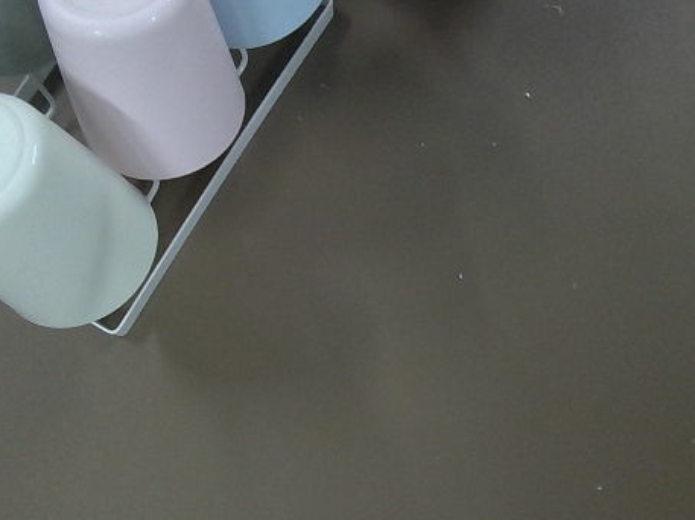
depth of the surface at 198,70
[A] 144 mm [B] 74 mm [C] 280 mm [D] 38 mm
C
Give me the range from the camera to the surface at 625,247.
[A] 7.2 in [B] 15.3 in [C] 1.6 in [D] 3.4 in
B
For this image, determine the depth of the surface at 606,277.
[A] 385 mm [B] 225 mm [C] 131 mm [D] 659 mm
A
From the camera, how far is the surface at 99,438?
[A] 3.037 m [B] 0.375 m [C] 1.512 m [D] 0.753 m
B
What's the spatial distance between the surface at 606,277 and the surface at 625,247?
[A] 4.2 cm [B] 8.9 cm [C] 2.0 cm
C
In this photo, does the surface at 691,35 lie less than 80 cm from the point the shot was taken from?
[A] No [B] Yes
B
